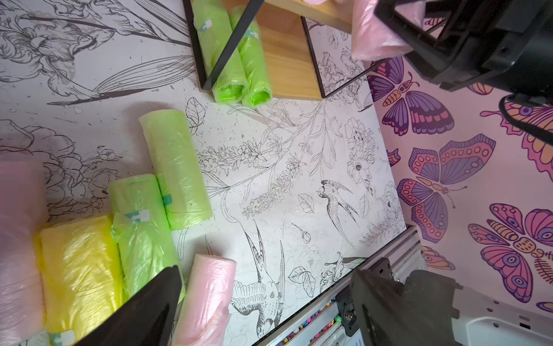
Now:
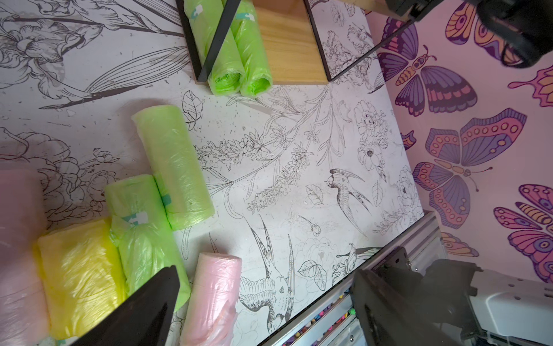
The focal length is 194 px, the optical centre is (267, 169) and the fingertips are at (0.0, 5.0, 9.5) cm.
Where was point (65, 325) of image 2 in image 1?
[62, 318]
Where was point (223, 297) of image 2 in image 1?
[218, 297]
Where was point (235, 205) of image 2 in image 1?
[231, 209]
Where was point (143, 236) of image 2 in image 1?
[144, 233]
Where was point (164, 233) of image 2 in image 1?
[164, 232]
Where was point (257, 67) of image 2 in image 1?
[259, 81]
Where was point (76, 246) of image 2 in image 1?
[79, 240]
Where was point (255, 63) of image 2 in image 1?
[258, 77]
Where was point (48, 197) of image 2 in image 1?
[50, 191]
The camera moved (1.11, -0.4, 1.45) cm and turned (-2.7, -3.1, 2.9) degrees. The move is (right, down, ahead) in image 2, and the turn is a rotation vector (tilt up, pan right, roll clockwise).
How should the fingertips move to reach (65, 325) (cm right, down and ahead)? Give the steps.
In image 1: (62, 318)
Lens distortion: small
With the camera's turn undone = (62, 318) rotated by (2.7, 3.1, -2.9) degrees = (96, 306)
Disparity in x = 96 - 65 = 31 px
Pixels from centre = 96 - 267 = -171 px
Depth = (focal length * move right - pixels from centre * move ahead) / disparity = (194 * 1.11 - (-171) * 1.45) / 31 = (215.34 - (-247.95)) / 31 = 463.29 / 31 = 14.9 cm
Right of the camera ≈ -15.6 cm
Down from the camera ≈ 11.3 cm
From the fingertips = (right, down, depth) - fingertips = (-15.6, 11.3, 14.9) - (0.0, 5.0, 9.5) = (-15.6, 6.3, 5.4) cm
If I closed now, would that point be between the fingertips? no
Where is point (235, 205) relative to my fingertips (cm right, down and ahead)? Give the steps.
In image 1: (231, 209)
Lens distortion: small
With the camera's turn undone = (231, 209) rotated by (2.7, 3.1, -2.9) degrees = (244, 201)
Disparity in x = 244 - 235 = 9 px, too small to triangulate
Depth ≈ 28.6 cm
Right of the camera ≈ -4.8 cm
Down from the camera ≈ 4.9 cm
From the fingertips = (right, down, depth) - fingertips = (-4.8, 4.9, 28.6) - (0.0, 5.0, 9.5) = (-4.8, -0.1, 19.1) cm
If I closed now, would that point be between the fingertips? no
